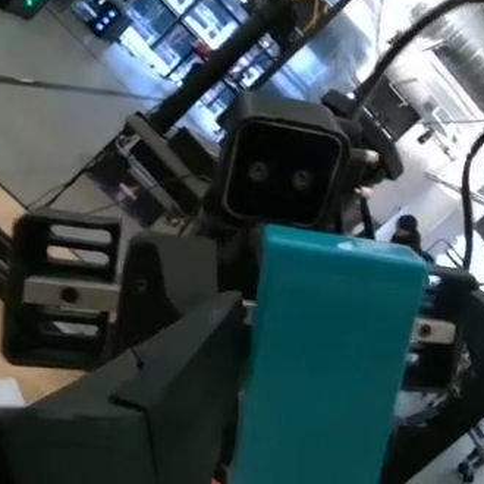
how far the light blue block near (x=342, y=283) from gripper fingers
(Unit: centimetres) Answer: 2.2
